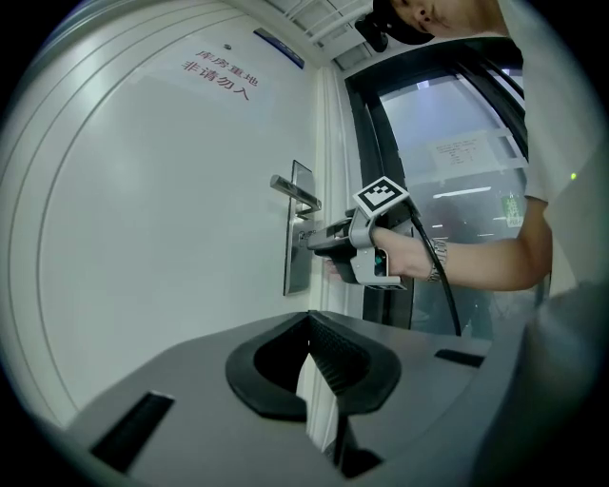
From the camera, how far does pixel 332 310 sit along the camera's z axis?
0.359m

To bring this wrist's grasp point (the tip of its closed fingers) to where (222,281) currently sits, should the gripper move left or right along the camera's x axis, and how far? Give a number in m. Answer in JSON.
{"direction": "left", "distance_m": 0.146}

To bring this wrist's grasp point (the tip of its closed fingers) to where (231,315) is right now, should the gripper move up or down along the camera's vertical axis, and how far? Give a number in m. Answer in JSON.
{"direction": "down", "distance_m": 0.072}

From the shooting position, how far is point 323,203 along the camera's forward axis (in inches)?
14.82

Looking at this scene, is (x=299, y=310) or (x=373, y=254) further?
(x=299, y=310)

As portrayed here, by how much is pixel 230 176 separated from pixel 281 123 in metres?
0.230

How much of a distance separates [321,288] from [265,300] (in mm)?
141

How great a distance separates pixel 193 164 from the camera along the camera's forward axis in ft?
0.592

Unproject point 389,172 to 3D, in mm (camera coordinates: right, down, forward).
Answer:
(430, -362, 641)

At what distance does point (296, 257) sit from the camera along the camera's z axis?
1.058 ft

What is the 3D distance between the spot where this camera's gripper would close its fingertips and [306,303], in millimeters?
257

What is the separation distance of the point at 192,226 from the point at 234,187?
0.100 meters

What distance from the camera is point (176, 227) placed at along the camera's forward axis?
0.543ft

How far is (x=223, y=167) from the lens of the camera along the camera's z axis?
21.7 cm

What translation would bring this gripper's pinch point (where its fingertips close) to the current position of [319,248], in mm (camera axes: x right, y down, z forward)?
(15, -42, 155)

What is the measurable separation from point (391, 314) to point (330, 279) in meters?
0.433

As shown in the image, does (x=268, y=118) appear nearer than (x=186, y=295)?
No

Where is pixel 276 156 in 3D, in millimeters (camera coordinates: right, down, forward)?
(-71, -203, 305)

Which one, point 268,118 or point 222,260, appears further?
point 268,118

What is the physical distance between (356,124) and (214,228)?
3.110 ft

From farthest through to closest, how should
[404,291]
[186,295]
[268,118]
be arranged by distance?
[404,291] > [268,118] > [186,295]

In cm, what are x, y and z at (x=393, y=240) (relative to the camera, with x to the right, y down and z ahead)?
(12.3, -0.3, 18.5)

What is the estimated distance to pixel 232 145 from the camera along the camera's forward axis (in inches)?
8.97

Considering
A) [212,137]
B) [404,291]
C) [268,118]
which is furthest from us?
[404,291]

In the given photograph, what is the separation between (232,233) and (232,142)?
0.593 feet

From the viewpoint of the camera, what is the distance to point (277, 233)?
0.298 metres

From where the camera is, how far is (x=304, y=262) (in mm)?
336
